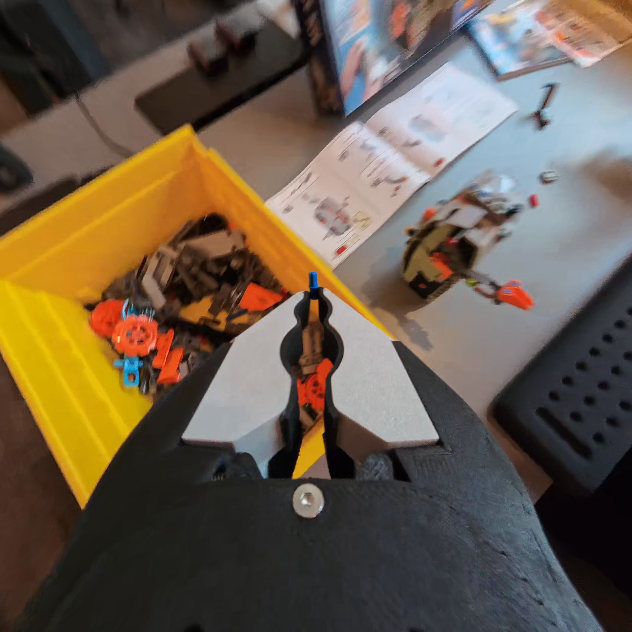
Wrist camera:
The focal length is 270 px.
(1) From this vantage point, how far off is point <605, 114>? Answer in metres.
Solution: About 0.368m from the camera.
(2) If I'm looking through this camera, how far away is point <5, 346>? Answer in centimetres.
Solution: Point <5, 346> sits about 18.9cm away.
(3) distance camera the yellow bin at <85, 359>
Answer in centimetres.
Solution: I'd say 24.0cm.
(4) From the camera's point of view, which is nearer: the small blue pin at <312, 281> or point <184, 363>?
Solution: the small blue pin at <312, 281>
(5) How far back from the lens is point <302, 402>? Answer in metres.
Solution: Roughly 0.259m from the viewpoint.
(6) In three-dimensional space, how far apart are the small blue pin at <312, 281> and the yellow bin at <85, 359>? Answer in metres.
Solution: Best guess: 0.236m.
